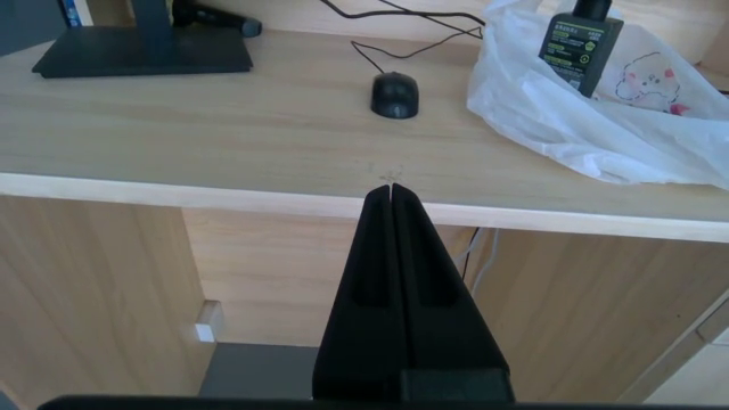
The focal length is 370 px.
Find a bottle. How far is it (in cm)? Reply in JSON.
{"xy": [583, 33], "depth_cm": 38.6}
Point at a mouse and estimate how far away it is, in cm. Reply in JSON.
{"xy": [395, 96], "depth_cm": 40.3}
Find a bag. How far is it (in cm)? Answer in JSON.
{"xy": [644, 134], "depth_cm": 29.7}
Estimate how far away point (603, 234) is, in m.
0.289
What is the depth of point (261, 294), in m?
1.070
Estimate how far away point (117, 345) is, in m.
0.690
